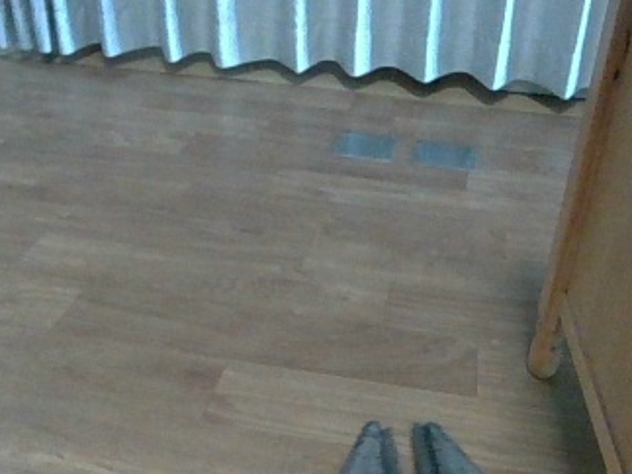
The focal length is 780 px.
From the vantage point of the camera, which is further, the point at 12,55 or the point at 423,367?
the point at 12,55

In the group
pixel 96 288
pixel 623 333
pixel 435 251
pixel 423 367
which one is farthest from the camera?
pixel 435 251

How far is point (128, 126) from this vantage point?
1.829m

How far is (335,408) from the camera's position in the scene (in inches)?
37.36

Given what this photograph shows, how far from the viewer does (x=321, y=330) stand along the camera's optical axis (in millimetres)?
1099

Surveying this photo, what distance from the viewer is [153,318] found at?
1117 millimetres

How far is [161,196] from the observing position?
58.42 inches

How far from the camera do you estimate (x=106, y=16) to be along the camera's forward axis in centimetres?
210.3

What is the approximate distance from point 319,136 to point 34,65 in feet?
3.144

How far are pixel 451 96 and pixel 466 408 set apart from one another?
125.3cm

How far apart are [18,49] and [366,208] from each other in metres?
1.363

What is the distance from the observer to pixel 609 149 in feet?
2.581

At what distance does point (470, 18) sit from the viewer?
2021 mm

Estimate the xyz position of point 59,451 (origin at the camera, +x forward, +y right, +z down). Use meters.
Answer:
(0.866, -0.290, 0.243)

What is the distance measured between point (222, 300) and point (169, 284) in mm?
95

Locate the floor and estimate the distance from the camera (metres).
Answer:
(45,328), 1.083 metres

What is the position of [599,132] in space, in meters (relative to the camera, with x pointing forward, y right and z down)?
(0.809, 0.291, -0.106)

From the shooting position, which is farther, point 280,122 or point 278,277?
point 280,122
